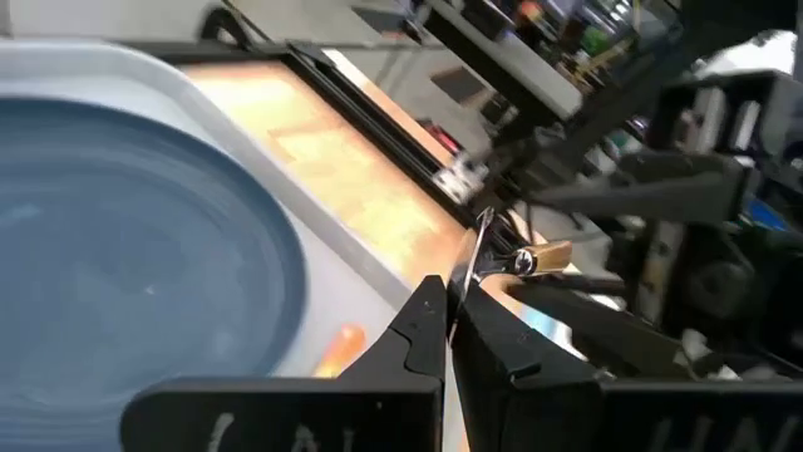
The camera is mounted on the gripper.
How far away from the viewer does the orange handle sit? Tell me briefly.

The orange handle sits about 0.322 metres away.

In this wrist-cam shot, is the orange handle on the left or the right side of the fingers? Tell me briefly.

It's left for the orange handle.

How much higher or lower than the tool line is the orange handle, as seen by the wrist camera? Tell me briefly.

Estimate: 0.141 metres down.

